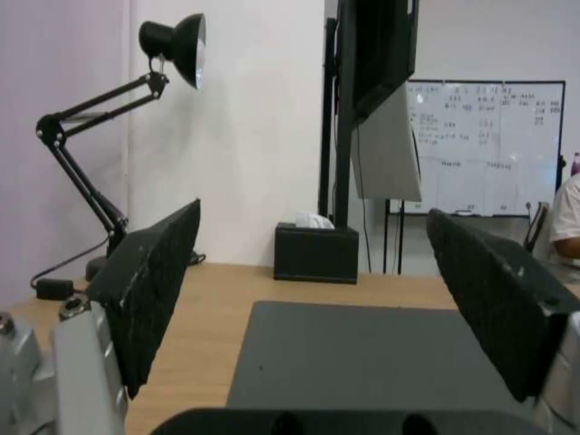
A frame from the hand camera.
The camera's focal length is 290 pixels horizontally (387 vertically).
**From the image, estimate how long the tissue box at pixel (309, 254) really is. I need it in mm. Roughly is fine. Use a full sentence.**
The estimate for the length of the tissue box at pixel (309, 254) is 197 millimeters.

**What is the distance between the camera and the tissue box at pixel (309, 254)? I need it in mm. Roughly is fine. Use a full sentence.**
The camera is separated from the tissue box at pixel (309, 254) by 700 millimeters.

